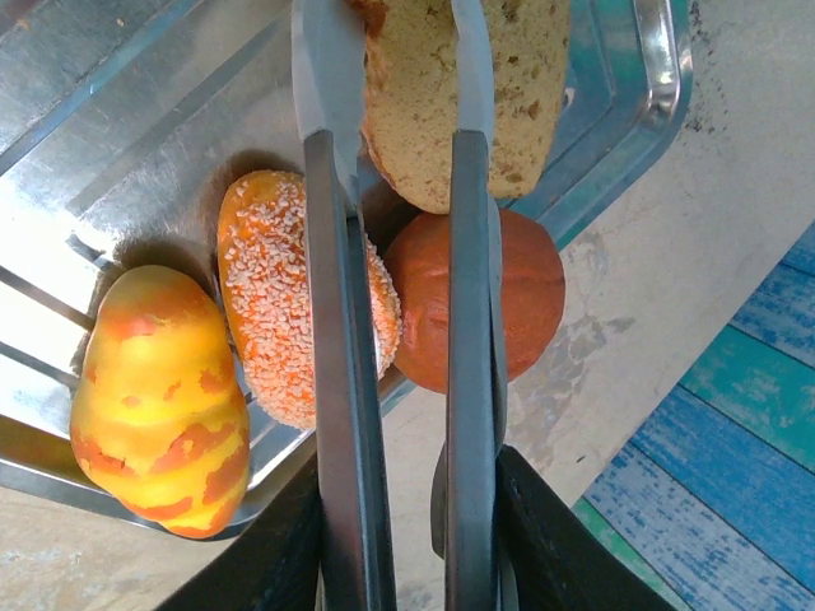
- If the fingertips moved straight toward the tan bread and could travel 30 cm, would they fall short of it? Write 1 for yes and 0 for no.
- 0
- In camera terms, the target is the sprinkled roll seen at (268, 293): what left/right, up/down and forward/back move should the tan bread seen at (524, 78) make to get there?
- Left by 8.9 cm, down by 8.3 cm, back by 3.2 cm.
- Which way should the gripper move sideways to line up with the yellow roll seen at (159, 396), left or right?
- Left.
